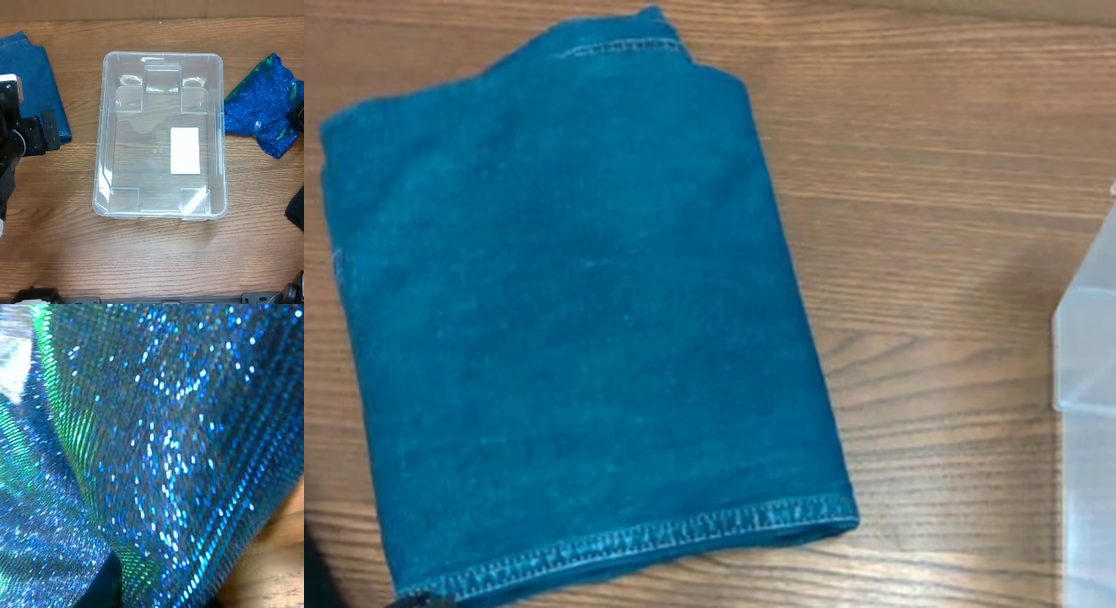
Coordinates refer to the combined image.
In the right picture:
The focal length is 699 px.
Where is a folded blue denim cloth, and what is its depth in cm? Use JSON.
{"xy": [583, 321], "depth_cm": 33.4}
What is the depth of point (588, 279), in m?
0.341
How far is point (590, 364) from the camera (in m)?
0.327
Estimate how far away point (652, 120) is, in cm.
37.7
